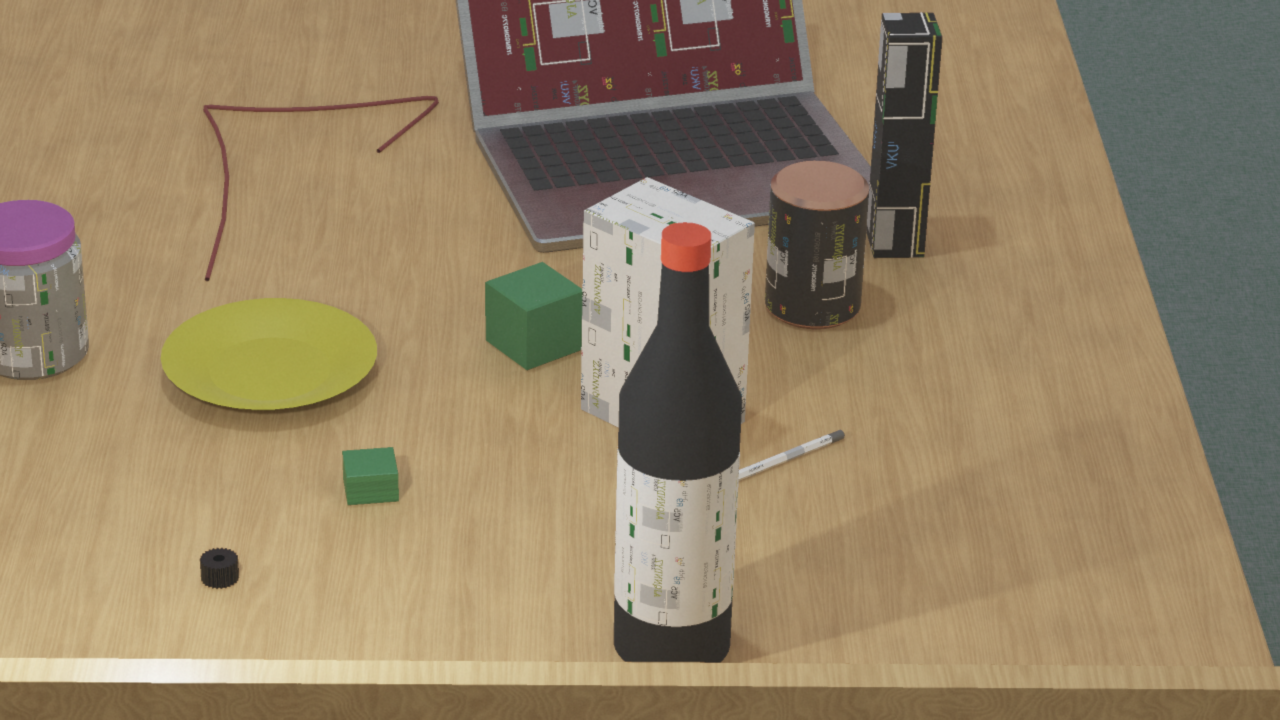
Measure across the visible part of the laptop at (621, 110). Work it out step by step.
Physical size ≈ 30.2 cm
Endpoints: (473, 129), (813, 87)
Size in pixels = sqrt((813 - 473)^2 + (129 - 87)^2) = 343 px
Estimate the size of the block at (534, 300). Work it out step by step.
Physical size ≈ 8.0 cm
Endpoints: (534, 264), (534, 367)
Size in pixels = 367 - 264 = 103 px
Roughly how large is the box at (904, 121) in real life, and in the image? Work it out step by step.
Physical size ≈ 19.8 cm
Endpoints: (895, 257), (913, 13)
Size in pixels = sqrt((913 - 895)^2 + (257 - 13)^2) = 245 px
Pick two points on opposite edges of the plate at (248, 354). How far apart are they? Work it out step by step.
Physical size ≈ 15.7 cm
Endpoints: (161, 354), (376, 354)
Size in pixels = 376 - 161 = 215 px
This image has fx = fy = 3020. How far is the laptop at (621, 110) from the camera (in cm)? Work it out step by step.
Distance from the camera = focal length * physical size / size in pixels = 3020 * 30.2 / 343 = 265.9 cm
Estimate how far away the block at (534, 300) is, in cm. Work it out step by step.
Distance from the camera = focal length * physical size / size in pixels = 3020 * 8.0 / 103 = 234.6 cm
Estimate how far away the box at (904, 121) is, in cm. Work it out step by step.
Distance from the camera = focal length * physical size / size in pixels = 3020 * 19.8 / 245 = 244.1 cm
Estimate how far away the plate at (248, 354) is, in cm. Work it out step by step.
Distance from the camera = focal length * physical size / size in pixels = 3020 * 15.7 / 215 = 220.5 cm
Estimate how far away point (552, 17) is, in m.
2.563
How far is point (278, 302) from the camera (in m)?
2.279
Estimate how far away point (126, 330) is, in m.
2.273
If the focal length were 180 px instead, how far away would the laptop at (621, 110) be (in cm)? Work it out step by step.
Distance from the camera = focal length * physical size / size in pixels = 180 * 30.2 / 343 = 15.8 cm
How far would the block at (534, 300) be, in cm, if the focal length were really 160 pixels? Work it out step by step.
Distance from the camera = focal length * physical size / size in pixels = 160 * 8.0 / 103 = 12.4 cm
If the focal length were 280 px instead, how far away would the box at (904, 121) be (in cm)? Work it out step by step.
Distance from the camera = focal length * physical size / size in pixels = 280 * 19.8 / 245 = 22.6 cm
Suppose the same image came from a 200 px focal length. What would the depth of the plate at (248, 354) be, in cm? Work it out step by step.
Distance from the camera = focal length * physical size / size in pixels = 200 * 15.7 / 215 = 14.6 cm
